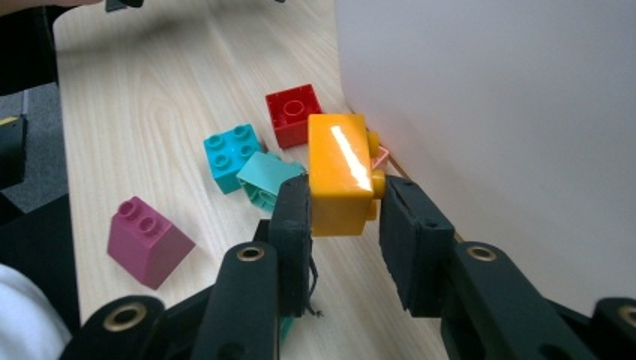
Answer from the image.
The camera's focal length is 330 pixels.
Q1. Test: the magenta brick seen at column 149, row 245 width greater than 8 cm? (Y/N)
A1. N

Q2. Measure how far the small orange plastic building block seen at column 345, row 183 and the magenta brick seen at column 149, row 245 are from each other. Give it in centimetres.
A2. Best guess: 11 cm.

Q3. Guess how far the magenta brick seen at column 149, row 245 is from the lens. Give it in centimetres.
A3. I'd estimate 16 cm.

Q4. Depth reading at the small orange plastic building block seen at column 345, row 183 (centimetres)?
A4. Approximately 10 cm.

